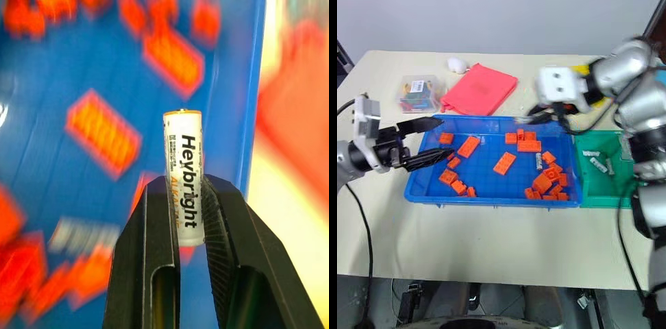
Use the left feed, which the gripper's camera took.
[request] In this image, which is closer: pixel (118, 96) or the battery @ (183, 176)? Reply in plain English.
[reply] Pretty sure it's the battery @ (183, 176).
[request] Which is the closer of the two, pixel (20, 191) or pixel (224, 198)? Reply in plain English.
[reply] Pixel (224, 198), I think.
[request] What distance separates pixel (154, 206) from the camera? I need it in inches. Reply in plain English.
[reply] Approximately 2.9 in.
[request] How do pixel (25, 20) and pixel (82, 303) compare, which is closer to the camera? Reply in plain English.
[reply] Going with pixel (82, 303).
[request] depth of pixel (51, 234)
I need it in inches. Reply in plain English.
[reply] Around 7.3 in.
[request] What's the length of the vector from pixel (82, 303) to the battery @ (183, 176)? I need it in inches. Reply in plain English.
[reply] The distance is about 5.4 in.
